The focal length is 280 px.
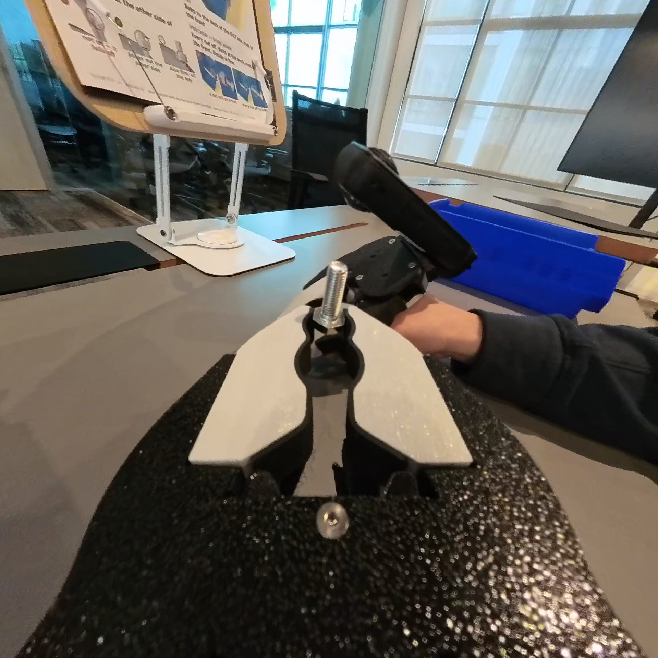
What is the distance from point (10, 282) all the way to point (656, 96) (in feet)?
10.149

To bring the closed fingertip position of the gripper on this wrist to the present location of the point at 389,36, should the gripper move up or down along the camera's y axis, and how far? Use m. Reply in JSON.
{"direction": "up", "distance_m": 3.500}

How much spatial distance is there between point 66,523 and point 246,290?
260 mm

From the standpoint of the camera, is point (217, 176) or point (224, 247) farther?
point (217, 176)

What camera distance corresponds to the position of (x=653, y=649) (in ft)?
0.424

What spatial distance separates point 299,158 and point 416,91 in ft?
11.191

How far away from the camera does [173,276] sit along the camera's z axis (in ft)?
1.133

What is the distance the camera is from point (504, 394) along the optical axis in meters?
0.244

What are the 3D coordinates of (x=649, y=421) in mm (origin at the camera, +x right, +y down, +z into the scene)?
(240, 69, 207)

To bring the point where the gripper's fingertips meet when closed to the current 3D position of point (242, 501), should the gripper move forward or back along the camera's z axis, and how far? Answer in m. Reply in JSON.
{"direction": "back", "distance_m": 0.092}

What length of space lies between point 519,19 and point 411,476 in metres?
4.692

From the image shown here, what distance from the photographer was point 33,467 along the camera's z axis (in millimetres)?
151

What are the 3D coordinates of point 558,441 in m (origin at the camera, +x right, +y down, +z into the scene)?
(0.187, 0.092, 0.224)

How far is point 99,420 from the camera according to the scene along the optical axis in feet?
0.585

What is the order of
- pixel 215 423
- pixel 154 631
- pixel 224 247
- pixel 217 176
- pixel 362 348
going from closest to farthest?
1. pixel 154 631
2. pixel 215 423
3. pixel 362 348
4. pixel 224 247
5. pixel 217 176

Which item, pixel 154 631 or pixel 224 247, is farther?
pixel 224 247

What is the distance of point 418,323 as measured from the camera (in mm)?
225

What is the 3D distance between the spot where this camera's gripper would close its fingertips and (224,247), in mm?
349

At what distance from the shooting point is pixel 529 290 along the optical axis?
426mm

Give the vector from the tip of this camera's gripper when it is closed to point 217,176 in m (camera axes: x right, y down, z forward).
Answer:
(-1.312, -1.786, 3.101)

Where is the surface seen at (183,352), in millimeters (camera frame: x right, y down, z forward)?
(-126, 21, 239)

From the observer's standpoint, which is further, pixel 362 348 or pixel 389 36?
pixel 389 36

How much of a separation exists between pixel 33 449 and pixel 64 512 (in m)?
0.049

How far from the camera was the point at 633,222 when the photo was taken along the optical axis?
6.731 ft

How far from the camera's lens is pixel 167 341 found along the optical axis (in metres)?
0.248

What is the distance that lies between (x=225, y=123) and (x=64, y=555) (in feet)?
1.426

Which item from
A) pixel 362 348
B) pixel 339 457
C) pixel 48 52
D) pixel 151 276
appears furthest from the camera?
pixel 151 276
